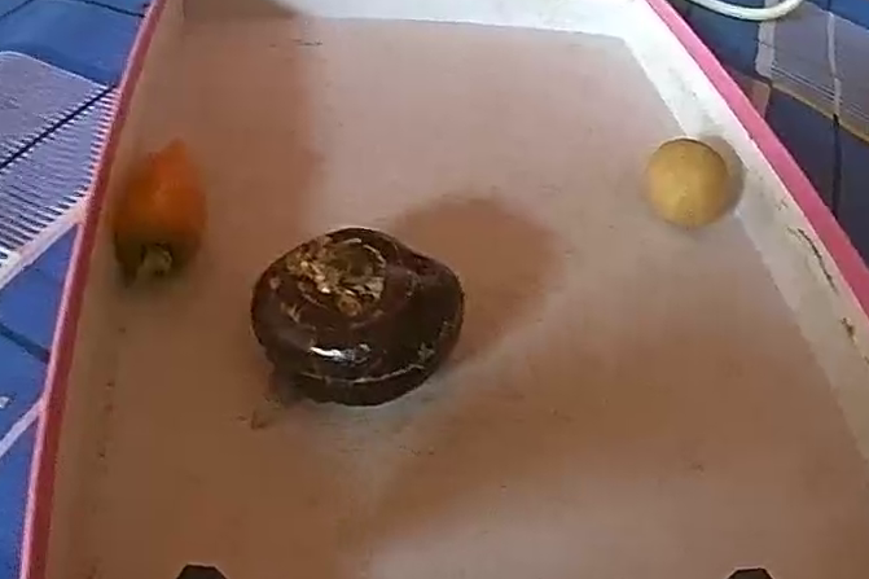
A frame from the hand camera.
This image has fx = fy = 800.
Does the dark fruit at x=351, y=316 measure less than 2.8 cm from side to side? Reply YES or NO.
NO.
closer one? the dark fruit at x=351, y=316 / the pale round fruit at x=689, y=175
The closer one is the dark fruit.
